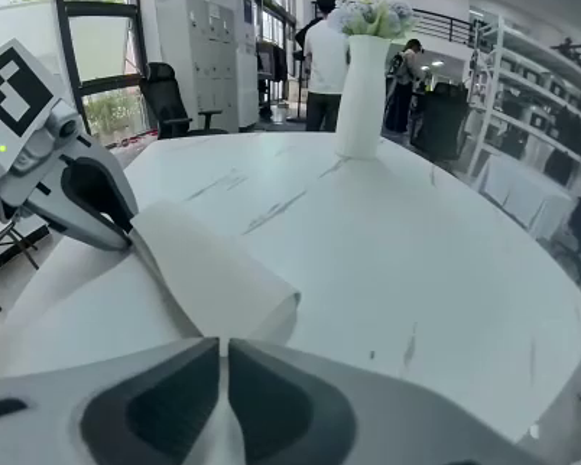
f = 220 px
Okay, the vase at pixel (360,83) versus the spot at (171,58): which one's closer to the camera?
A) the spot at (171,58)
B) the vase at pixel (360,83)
B
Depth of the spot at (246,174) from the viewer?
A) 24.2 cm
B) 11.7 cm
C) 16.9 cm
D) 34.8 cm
D
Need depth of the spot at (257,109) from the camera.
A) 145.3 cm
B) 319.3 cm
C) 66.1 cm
B
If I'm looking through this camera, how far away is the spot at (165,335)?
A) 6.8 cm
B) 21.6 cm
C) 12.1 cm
C
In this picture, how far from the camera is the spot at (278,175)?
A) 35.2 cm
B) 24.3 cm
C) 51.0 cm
A
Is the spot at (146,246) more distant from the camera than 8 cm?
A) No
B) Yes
B
